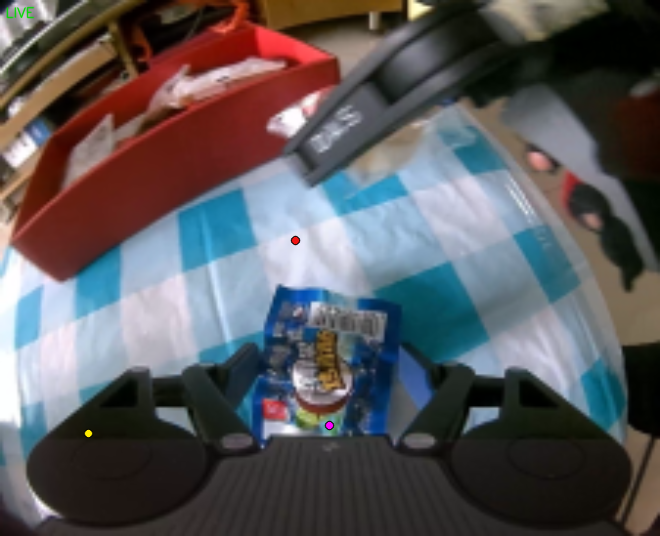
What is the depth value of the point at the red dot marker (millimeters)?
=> ~198 mm.
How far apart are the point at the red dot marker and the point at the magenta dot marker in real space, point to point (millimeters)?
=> ~116 mm.
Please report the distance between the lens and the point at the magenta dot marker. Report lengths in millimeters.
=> ~130 mm.
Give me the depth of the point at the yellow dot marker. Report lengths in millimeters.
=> ~49 mm.
